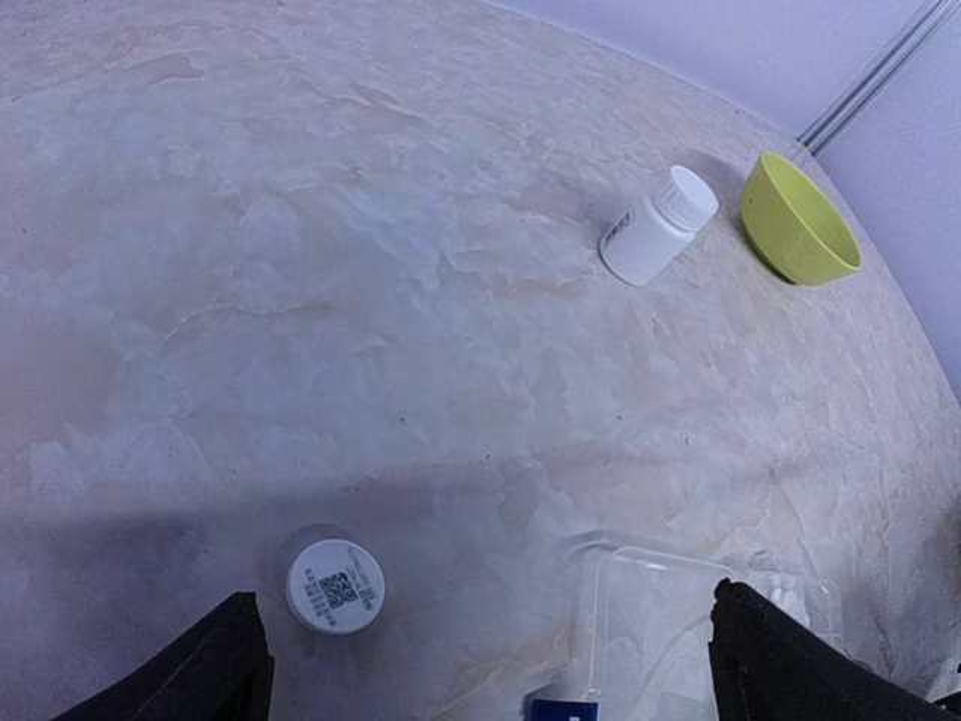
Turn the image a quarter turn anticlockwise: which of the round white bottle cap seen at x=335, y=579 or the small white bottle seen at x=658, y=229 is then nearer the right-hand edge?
The round white bottle cap.
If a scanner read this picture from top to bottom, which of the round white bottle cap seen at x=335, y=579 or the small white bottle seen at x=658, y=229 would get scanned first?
The small white bottle.
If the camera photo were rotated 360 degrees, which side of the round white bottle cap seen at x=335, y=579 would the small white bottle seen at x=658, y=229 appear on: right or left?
Right.
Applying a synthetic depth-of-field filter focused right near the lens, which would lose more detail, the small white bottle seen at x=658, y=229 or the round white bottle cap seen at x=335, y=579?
The small white bottle.
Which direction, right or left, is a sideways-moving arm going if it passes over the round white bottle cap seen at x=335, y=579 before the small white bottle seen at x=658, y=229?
Right.
